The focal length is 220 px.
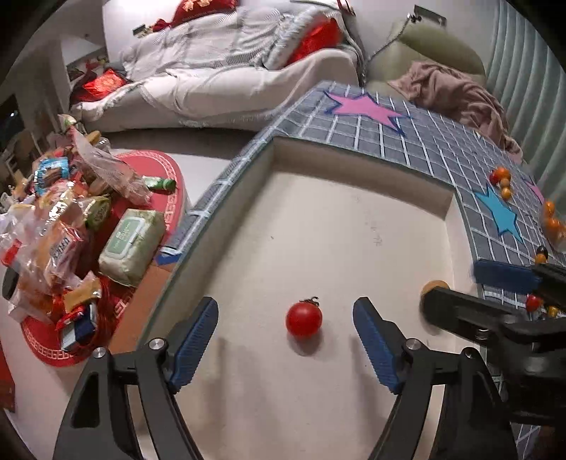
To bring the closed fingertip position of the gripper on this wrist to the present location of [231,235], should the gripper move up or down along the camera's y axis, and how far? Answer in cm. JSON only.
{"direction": "up", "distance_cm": 4.0}

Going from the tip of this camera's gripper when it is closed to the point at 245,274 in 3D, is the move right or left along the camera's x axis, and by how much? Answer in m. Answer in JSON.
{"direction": "left", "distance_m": 0.028}

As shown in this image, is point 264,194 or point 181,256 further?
point 264,194

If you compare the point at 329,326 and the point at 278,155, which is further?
the point at 278,155

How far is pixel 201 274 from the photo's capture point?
0.447 feet

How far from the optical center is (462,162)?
27.9cm

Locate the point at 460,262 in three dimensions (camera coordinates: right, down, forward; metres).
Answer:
(0.155, 0.018, 0.146)

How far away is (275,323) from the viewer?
0.431 ft

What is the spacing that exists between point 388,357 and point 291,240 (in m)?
0.12

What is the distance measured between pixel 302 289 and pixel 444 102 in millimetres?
1016

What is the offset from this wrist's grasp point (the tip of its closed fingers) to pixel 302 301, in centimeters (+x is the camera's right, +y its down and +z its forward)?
(1.1, 0.2, 0.2)

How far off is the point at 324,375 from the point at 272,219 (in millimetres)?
125

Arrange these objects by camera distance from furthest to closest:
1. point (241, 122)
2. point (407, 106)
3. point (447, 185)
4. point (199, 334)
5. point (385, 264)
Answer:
point (241, 122), point (407, 106), point (447, 185), point (385, 264), point (199, 334)

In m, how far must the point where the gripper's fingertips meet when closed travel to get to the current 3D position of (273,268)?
0.03

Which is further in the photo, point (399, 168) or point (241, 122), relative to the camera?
point (241, 122)

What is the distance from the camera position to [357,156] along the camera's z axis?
0.657 ft

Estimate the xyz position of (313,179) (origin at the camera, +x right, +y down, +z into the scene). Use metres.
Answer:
(0.028, -0.063, 0.213)

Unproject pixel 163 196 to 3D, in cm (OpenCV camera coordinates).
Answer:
(-30.4, -11.3, 47.4)

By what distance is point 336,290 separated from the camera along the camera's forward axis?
0.478ft

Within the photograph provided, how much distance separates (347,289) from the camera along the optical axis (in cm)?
14.6

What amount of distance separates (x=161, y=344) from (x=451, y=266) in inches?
8.63

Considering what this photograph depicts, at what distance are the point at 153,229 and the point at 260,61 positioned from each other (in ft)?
3.50

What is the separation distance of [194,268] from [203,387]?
0.08 metres

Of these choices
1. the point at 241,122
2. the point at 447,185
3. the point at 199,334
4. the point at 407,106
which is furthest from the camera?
the point at 241,122

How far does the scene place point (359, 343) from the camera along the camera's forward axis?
0.12 metres

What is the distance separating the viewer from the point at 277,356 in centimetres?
11.9

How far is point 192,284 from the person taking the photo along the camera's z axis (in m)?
0.13
